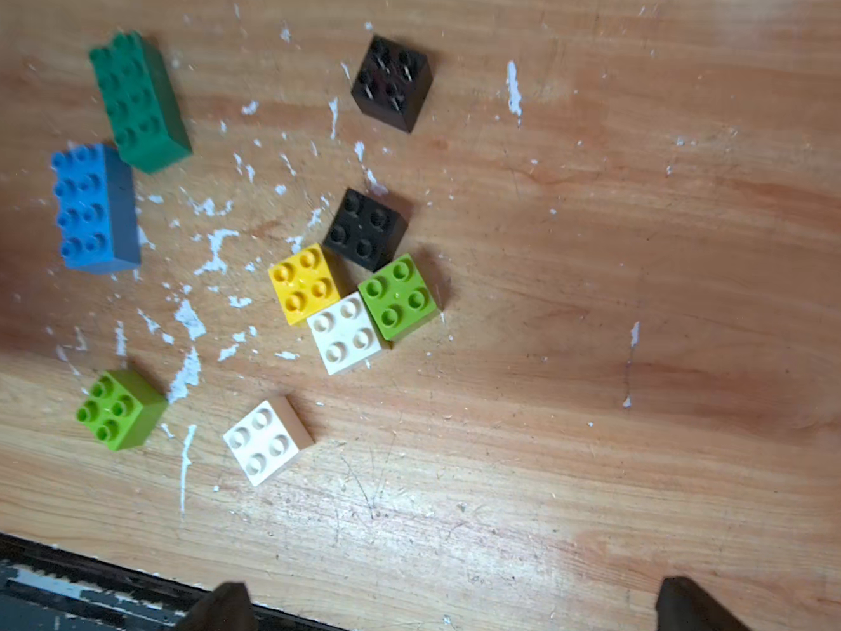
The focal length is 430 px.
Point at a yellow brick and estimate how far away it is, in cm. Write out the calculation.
Pixel: (304, 282)
Edges: (290, 257), (317, 312)
Apparent size = sqrt((317 - 290)^2 + (312 - 257)^2) = 61 px
Actual size: about 3.1 cm
Distance from the camera = focal length * actual size / apparent size = 430 * 3.1 / 61 = 21.9 cm
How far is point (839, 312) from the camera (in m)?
0.21
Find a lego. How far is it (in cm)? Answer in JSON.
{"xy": [131, 68], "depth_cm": 24.3}
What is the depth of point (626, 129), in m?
0.23
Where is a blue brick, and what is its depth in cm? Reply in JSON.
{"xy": [96, 221], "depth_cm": 24.2}
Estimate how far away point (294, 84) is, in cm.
25.1
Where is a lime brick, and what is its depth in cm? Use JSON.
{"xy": [122, 409], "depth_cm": 23.7}
